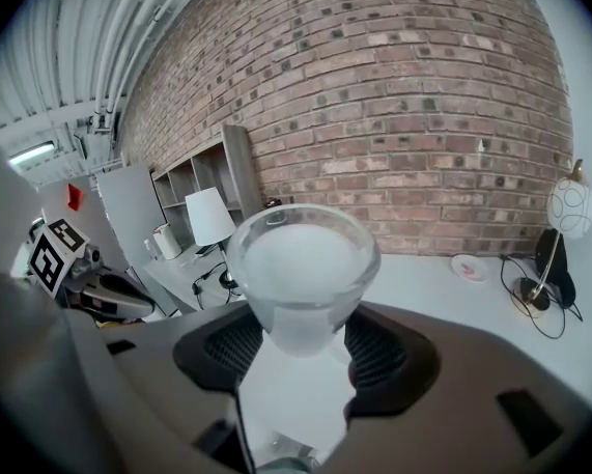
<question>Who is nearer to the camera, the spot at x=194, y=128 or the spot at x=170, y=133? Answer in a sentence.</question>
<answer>Weighing the spot at x=194, y=128 against the spot at x=170, y=133 for camera distance, the nearer is the spot at x=194, y=128.</answer>
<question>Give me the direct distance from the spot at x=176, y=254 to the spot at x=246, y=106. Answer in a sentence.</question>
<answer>The distance of the spot at x=176, y=254 from the spot at x=246, y=106 is about 1011mm.</answer>
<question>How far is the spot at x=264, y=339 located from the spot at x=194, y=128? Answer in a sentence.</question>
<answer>As the crow flies, the spot at x=264, y=339 to the spot at x=194, y=128 is 1073mm.</answer>
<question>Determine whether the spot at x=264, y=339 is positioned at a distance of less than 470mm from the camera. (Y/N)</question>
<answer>Y</answer>
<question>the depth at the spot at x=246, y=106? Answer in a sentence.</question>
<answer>The range from the camera to the spot at x=246, y=106 is 521mm.</answer>
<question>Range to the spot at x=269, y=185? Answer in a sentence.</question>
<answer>Relative to the camera, the spot at x=269, y=185 sits at a depth of 667mm.</answer>
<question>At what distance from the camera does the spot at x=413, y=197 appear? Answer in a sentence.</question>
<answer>As far as I can tell, the spot at x=413, y=197 is 433mm from the camera.</answer>
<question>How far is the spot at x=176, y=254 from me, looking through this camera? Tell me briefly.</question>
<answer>The spot at x=176, y=254 appears at a camera distance of 950mm.</answer>
